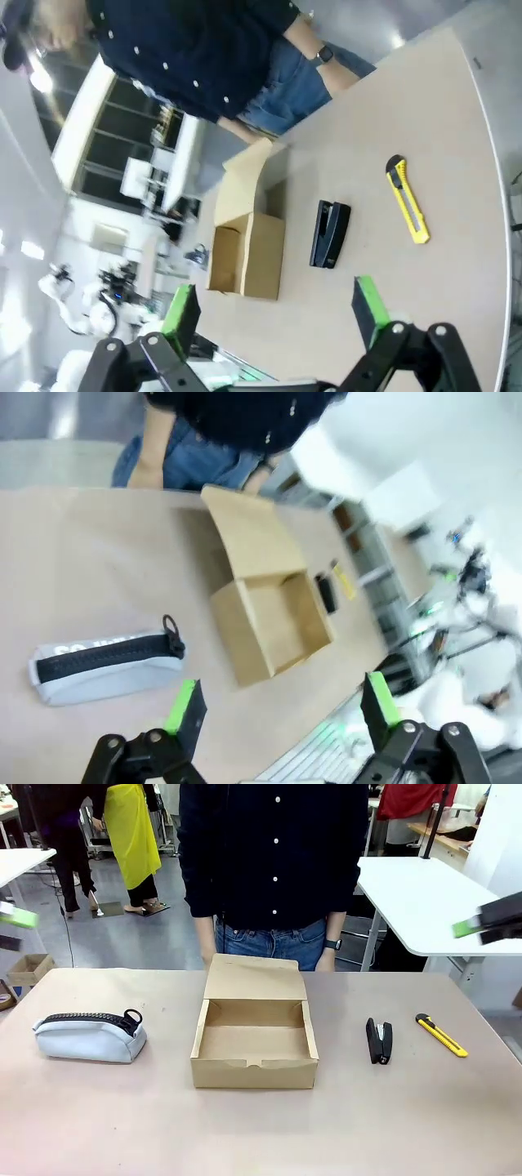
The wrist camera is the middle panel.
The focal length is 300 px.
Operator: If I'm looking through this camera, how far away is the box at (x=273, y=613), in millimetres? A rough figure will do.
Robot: 677 millimeters
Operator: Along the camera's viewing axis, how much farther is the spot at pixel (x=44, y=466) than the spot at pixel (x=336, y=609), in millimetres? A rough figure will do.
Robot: 224 millimeters
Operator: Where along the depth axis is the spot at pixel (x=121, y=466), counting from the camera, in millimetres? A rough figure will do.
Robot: 714 millimeters
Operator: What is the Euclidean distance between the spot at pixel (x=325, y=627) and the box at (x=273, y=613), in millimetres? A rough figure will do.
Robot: 123 millimeters
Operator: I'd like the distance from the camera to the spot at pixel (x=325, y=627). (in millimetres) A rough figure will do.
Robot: 667 millimeters
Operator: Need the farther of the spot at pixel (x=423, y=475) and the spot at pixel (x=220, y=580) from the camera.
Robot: The spot at pixel (x=423, y=475)
